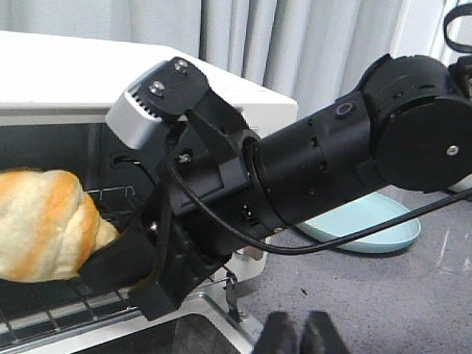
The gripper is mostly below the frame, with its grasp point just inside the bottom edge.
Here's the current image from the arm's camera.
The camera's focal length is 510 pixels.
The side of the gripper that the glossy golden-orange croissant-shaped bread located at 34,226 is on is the left.
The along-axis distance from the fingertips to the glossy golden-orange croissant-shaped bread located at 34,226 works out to 17.6 cm.
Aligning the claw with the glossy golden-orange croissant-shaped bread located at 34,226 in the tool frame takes 14.8 cm left and 4.4 cm down.
